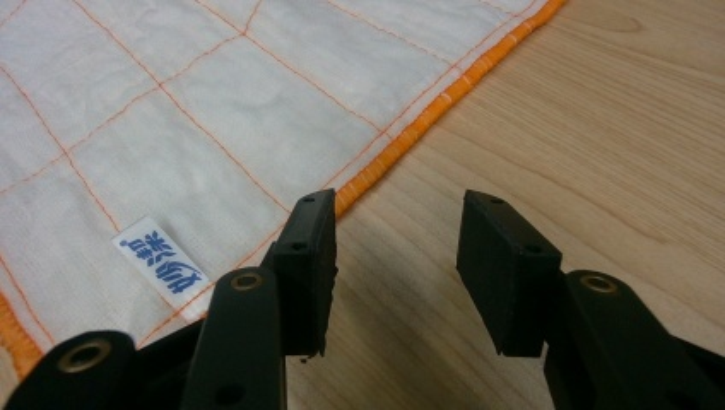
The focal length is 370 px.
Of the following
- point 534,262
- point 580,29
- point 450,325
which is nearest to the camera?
point 534,262

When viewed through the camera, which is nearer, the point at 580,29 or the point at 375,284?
the point at 375,284

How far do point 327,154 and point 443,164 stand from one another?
0.143 ft

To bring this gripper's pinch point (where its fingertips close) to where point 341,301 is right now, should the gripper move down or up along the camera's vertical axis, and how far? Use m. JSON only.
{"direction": "down", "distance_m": 0.022}

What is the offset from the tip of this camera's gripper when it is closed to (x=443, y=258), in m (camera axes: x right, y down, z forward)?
(0.018, 0.009, 0.008)

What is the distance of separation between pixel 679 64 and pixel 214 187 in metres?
0.195

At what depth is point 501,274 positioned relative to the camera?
0.248ft

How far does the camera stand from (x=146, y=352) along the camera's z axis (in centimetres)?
6.3

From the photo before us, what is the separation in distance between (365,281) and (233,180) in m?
0.062

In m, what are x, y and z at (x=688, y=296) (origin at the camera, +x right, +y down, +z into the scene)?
(0.099, 0.027, 0.112)

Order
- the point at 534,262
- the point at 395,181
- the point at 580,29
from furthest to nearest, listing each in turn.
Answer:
the point at 580,29 > the point at 395,181 > the point at 534,262

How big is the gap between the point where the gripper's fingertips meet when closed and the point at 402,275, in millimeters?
16

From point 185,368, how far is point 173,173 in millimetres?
96

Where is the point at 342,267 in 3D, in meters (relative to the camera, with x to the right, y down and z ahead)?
(-0.006, 0.020, 0.121)

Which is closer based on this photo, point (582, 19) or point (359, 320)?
point (359, 320)

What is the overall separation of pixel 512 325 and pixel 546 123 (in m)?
0.098

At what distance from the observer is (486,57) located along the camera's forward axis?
0.524ft

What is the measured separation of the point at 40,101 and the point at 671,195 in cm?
25.3

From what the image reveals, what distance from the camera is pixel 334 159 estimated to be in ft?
0.460

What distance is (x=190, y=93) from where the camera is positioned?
160mm

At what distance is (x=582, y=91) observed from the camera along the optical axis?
150 millimetres

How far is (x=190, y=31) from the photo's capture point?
178 millimetres

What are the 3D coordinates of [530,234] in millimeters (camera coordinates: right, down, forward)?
(34, 6, 75)

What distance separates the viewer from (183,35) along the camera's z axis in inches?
6.97

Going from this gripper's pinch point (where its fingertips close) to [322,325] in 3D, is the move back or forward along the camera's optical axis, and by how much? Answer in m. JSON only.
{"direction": "back", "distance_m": 0.033}

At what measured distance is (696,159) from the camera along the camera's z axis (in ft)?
0.435

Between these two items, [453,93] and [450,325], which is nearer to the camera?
[450,325]
